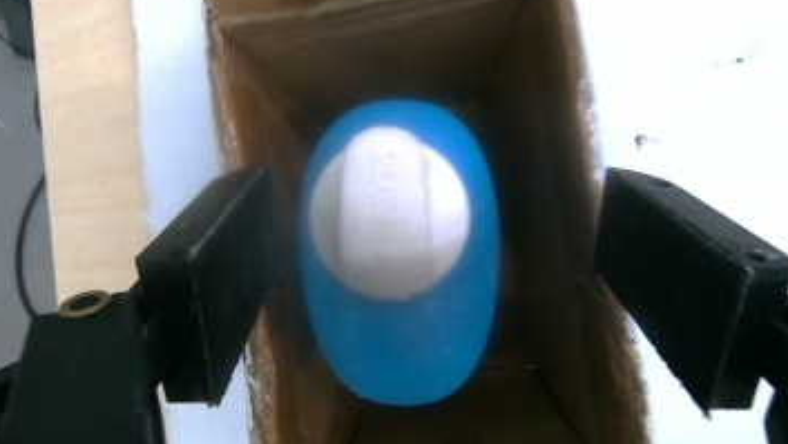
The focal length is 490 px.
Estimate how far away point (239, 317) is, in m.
0.086
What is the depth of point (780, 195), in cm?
27.1
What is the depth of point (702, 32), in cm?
28.6
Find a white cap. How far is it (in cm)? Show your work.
Position in the image: (396, 257)
Endpoints: (333, 272), (445, 160)
Apparent span = √((445 − 333)² + (272 − 160)²) = 158 px
True span ≈ 3.1 cm
Distance = focal length × true span / apparent span = 490 × 3.1 / 158 = 9.6 cm
